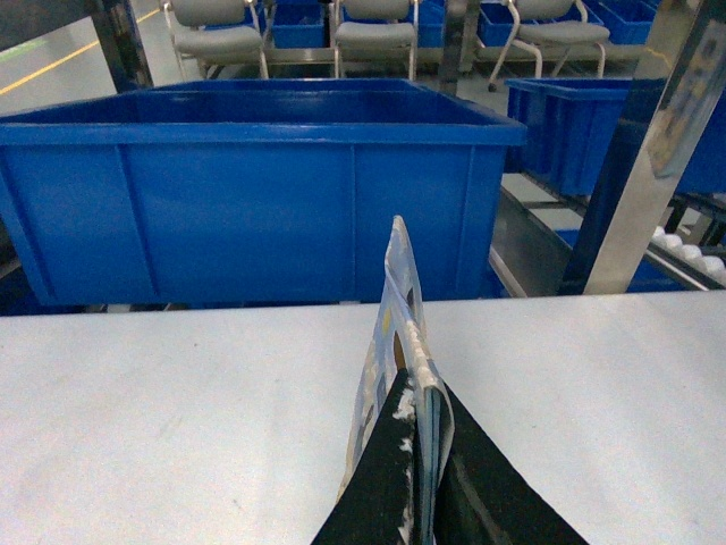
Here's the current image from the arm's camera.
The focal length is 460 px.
Question: Which is nearer in depth, the point at (292, 367) or the point at (64, 529)?
Answer: point at (64, 529)

Question: At what distance from the camera does the point at (537, 396) appear (meters)? Number only.
Answer: 0.305

Question: distance from camera to the point at (685, 451) (meters)? Number only.
Answer: 0.273

Question: For the log: distance between the point at (154, 338) and the point at (537, 396) (meters)? Number only.
Answer: 0.278

Question: Need depth of the point at (149, 142) from the camera. Answer in meters. Number only.
Answer: 0.363

Question: Determine whether the point at (529, 432) is located at a distance greater than 0.5 meters from the camera.
Answer: No

Question: What is the distance between the camera and the point at (154, 338) (meters)? Number only.
Answer: 0.343

